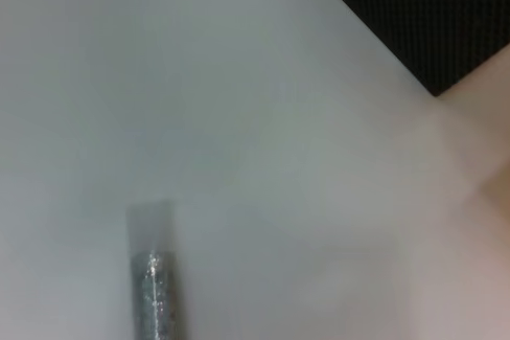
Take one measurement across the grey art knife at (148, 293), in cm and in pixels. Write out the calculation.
True size ≈ 1.4 cm
Opposite edges: (133, 295), (176, 292)
Apparent size = √((176 - 133)² + (295 - 292)²) = 43 px
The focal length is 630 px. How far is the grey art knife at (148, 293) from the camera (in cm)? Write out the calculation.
Distance from the camera = focal length × true size / apparent size = 630 × 1.4 / 43 = 20.5 cm
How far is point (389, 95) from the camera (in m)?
0.22
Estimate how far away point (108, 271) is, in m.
0.21
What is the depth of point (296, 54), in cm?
22.6
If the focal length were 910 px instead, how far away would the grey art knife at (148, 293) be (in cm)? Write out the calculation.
Distance from the camera = focal length × true size / apparent size = 910 × 1.4 / 43 = 29.6 cm
